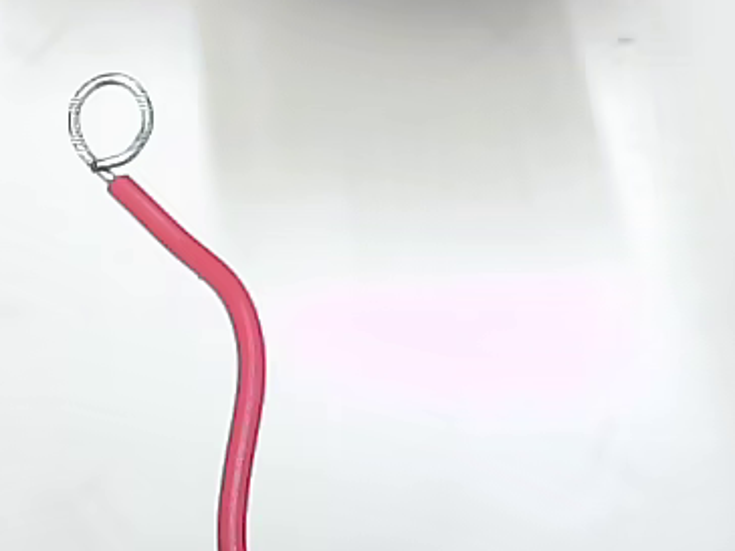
<question>please estimate depth for the surface at (x=400, y=17)
1) 725 mm 2) 331 mm 3) 151 mm</question>
<answer>2)</answer>
<question>What is the depth value of the surface at (x=681, y=503)?
1) 194 mm 2) 275 mm 3) 391 mm 4) 137 mm</question>
<answer>2)</answer>
<question>What's the distance to the surface at (x=562, y=426) from the camera position?
1) 397 mm 2) 556 mm 3) 283 mm 4) 778 mm</question>
<answer>3)</answer>
<question>Which has the larger depth value, the surface at (x=156, y=41) or the surface at (x=19, y=428)?
1) the surface at (x=19, y=428) 2) the surface at (x=156, y=41)</question>
<answer>2)</answer>
